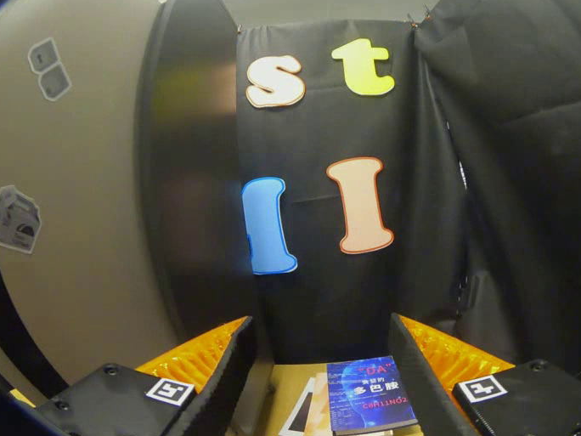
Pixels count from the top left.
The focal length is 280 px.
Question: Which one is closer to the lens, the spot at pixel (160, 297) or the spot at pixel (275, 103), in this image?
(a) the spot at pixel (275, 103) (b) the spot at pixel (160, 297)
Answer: b

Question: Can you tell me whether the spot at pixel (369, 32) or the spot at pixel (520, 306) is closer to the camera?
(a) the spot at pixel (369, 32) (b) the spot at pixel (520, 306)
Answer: b

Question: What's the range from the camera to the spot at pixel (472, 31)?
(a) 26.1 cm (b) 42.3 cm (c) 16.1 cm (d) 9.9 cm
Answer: b

